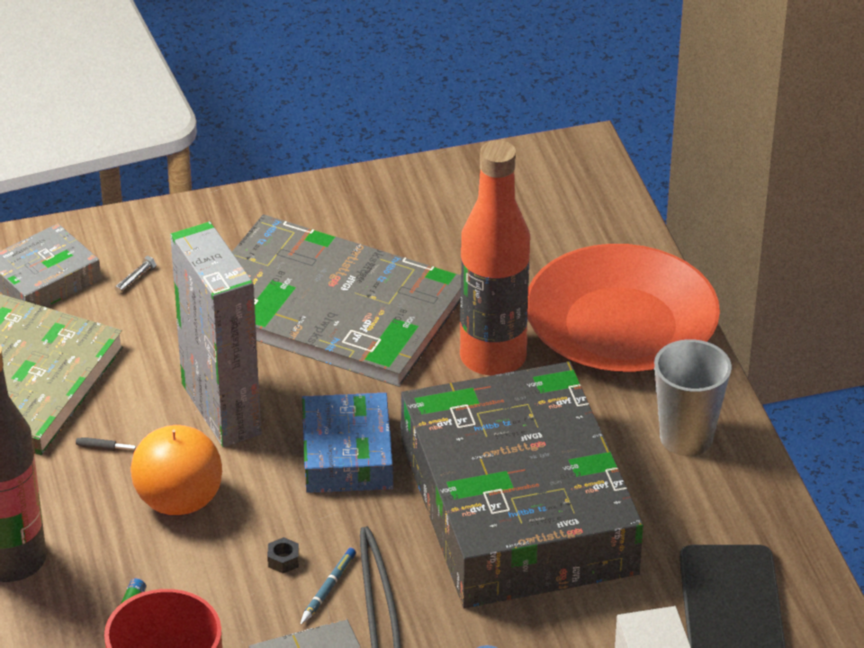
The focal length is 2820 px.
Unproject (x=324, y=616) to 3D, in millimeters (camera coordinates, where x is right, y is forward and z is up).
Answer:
(-88, 2301, -239)

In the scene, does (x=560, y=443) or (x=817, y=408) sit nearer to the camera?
(x=560, y=443)

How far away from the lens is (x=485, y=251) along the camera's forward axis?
7.966ft

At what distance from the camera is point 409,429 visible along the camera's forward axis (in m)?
2.410

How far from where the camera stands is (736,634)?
2.276m

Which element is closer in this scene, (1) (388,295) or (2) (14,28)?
(1) (388,295)

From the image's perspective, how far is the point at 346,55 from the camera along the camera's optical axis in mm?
4364

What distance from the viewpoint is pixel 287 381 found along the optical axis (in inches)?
98.97

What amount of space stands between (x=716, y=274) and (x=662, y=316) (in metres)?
1.216

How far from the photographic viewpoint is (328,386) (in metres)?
2.509

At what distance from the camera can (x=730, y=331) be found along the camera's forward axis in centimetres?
376.4

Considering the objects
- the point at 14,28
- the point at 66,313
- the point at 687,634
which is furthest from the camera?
the point at 14,28

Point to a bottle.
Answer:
(495, 270)

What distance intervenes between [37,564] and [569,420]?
18.18 inches

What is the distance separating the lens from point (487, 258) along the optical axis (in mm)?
2431

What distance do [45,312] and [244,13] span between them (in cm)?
195.5

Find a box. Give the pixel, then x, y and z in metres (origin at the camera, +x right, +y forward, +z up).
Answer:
(216,333), at (-0.181, 2.361, -0.008)

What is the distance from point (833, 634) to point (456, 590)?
30.9 cm

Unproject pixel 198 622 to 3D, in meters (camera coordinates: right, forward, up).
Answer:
(-0.180, 2.177, -0.231)
